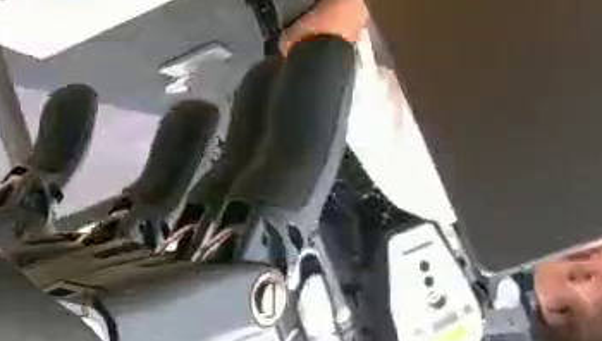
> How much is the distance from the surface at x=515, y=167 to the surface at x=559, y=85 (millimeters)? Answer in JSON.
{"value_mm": 31}
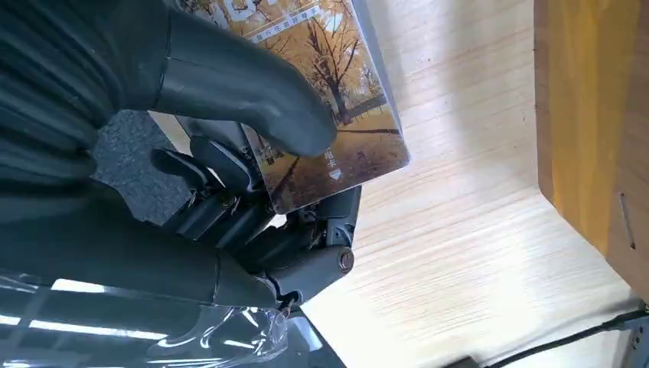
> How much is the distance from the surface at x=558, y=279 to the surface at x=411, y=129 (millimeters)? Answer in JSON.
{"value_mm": 221}
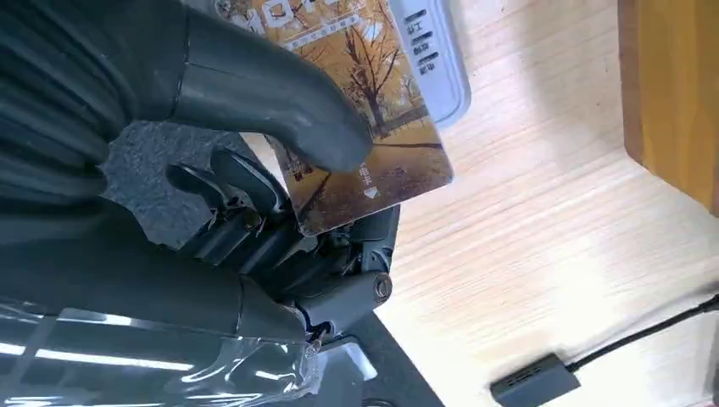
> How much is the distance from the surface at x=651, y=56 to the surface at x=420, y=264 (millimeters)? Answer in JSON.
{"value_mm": 171}
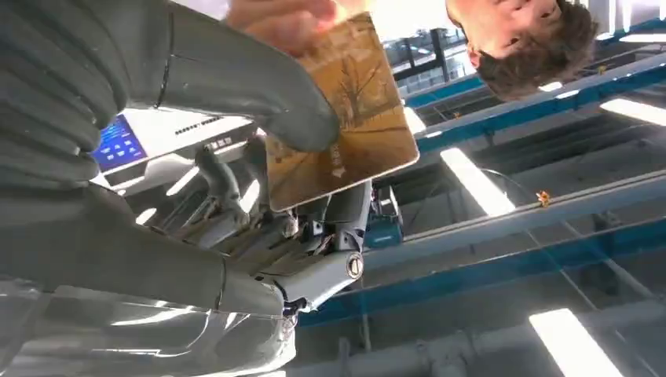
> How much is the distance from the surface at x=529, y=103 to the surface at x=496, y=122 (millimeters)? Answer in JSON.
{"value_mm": 411}
